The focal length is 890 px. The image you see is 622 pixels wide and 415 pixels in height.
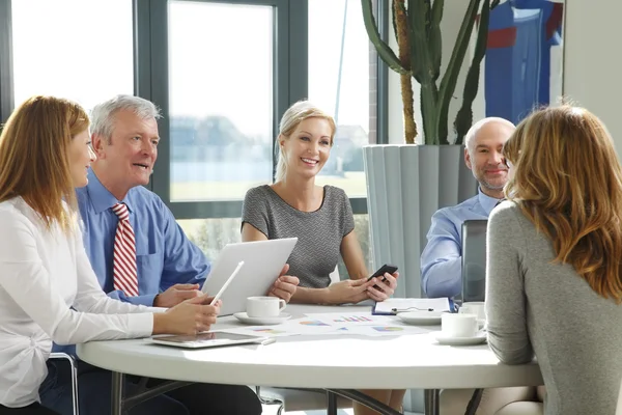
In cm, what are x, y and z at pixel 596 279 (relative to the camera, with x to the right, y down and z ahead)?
(55, 14, 172)

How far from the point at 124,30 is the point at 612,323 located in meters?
3.60

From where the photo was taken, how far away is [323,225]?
3.24 metres

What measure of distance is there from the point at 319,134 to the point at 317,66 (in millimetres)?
1878

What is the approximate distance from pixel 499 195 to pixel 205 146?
2.20 meters

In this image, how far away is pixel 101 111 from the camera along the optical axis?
280 centimetres

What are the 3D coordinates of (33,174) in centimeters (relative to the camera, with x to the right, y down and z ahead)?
(-65, -8, 208)

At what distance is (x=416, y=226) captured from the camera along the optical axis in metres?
4.05

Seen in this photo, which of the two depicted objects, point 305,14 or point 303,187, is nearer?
point 303,187

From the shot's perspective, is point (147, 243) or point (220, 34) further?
point (220, 34)

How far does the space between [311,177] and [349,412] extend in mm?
1474

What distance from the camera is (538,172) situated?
1.78m

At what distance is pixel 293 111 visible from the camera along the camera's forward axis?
3.38 m

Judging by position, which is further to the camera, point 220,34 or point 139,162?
point 220,34

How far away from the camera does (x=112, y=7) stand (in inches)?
185

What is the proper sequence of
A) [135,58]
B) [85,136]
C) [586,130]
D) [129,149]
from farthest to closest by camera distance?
1. [135,58]
2. [129,149]
3. [85,136]
4. [586,130]

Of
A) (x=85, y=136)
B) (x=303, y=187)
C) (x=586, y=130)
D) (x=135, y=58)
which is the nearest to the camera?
(x=586, y=130)

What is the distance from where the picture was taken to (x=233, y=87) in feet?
16.4

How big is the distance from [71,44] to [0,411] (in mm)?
3039

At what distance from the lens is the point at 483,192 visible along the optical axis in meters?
3.14

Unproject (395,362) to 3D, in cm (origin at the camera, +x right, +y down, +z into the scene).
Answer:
(17, 31, 175)

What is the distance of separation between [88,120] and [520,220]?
1094 mm

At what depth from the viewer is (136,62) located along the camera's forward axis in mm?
4746
